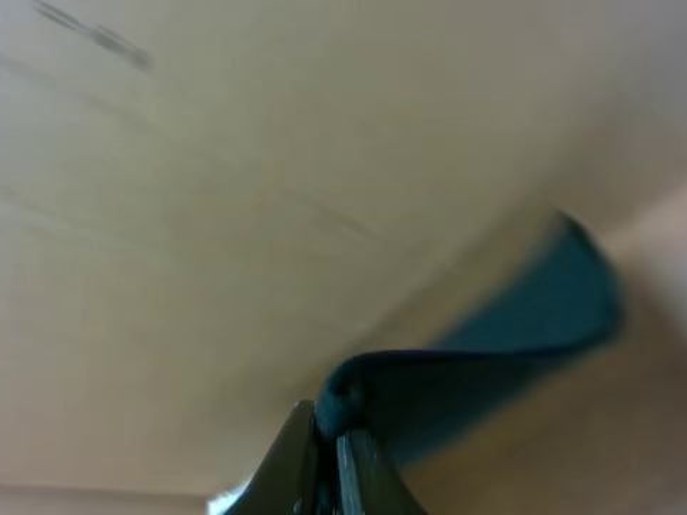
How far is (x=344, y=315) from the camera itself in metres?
0.610

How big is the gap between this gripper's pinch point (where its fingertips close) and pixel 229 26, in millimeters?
327

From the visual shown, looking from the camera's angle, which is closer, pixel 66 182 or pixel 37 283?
pixel 66 182

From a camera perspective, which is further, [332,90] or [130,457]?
[130,457]

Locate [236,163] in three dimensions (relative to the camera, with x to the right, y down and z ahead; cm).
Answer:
(-9.7, -8.5, 41.8)

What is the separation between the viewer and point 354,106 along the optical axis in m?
0.402

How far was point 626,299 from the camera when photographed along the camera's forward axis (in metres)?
0.515

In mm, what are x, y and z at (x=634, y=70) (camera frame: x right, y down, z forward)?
(263, -169, 425)

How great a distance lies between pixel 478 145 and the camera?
456 millimetres

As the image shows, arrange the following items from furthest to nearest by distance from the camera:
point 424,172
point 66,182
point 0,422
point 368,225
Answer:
point 0,422 → point 368,225 → point 424,172 → point 66,182

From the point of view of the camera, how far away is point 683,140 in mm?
493

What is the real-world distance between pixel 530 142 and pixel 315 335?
1.162 feet

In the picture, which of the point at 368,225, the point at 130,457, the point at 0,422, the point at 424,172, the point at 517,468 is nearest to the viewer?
the point at 424,172

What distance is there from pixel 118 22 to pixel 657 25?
43.3 cm

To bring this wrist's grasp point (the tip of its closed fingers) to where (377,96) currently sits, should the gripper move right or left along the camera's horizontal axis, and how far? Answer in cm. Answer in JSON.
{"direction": "right", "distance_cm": 3.3}

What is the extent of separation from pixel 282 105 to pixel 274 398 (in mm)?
497

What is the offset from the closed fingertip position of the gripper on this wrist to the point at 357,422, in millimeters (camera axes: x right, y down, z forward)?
(6, -6, -14)

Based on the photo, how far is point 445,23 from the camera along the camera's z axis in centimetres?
36.7

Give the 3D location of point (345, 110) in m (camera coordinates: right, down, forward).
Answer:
(0.002, -0.127, 0.403)

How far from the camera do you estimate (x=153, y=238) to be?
45.9 cm

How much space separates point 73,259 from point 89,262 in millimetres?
15

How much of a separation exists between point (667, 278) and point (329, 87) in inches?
15.67

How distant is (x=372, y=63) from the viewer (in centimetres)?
37.8

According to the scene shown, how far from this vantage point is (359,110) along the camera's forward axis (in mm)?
405

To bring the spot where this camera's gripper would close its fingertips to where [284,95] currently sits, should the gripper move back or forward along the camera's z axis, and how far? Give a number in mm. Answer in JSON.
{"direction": "forward", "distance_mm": 287}

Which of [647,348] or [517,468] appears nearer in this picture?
[647,348]
